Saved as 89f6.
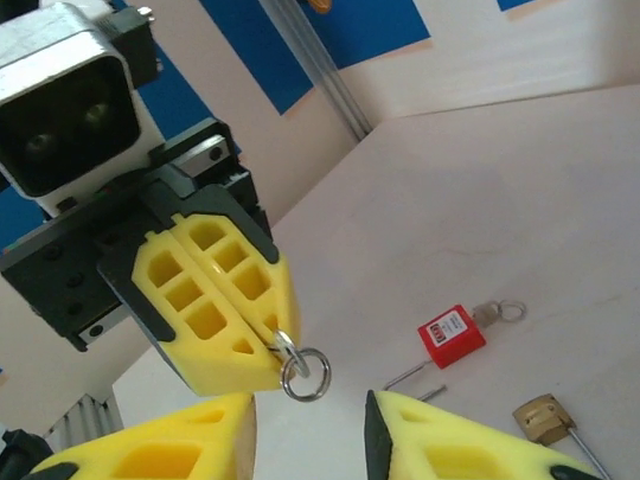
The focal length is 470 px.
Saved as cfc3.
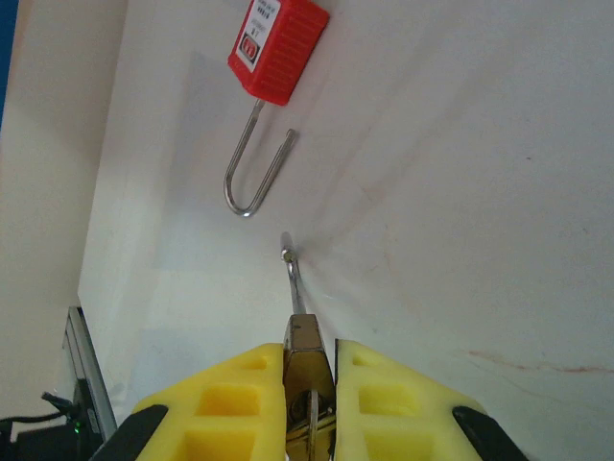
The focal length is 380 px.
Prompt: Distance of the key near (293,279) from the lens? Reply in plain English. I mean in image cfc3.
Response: The image puts the key near (293,279) at a depth of 155mm.

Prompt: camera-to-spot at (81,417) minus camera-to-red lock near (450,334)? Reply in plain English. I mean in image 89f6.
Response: Along the optical axis, the spot at (81,417) is offset behind the red lock near (450,334) by 325mm.

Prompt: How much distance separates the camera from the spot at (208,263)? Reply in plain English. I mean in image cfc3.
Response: From the lens, the spot at (208,263) is about 227mm away.

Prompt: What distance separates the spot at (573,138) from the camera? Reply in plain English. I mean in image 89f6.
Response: The spot at (573,138) appears at a camera distance of 537mm.

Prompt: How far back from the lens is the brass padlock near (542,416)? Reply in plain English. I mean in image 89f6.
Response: The camera depth at the brass padlock near (542,416) is 304mm.

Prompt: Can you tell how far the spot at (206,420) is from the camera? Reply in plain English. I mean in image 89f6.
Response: The image puts the spot at (206,420) at a depth of 77mm.

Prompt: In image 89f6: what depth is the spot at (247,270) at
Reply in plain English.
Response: The z-distance from the camera to the spot at (247,270) is 156mm.

